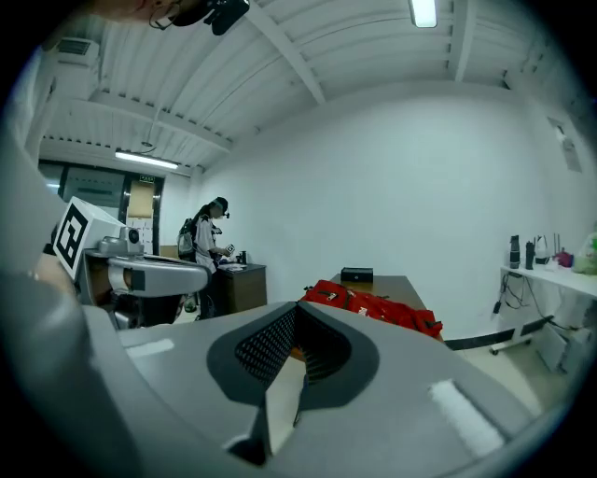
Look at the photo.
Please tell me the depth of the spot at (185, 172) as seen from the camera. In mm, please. 3006 mm
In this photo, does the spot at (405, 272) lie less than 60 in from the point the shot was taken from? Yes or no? yes
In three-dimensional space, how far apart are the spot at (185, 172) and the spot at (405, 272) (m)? 4.882 m
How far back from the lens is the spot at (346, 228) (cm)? 127.0 cm
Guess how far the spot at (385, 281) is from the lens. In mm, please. 939 mm
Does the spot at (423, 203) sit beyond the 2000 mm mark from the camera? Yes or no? no
